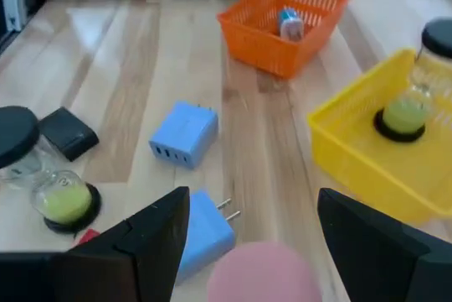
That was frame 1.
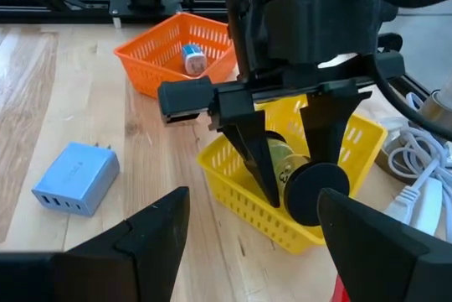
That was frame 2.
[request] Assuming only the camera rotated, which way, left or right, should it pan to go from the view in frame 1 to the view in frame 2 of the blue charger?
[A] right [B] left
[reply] A
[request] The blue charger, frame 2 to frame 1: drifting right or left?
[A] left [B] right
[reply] B
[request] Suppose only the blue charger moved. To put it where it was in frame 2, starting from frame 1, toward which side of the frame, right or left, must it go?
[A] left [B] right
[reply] A
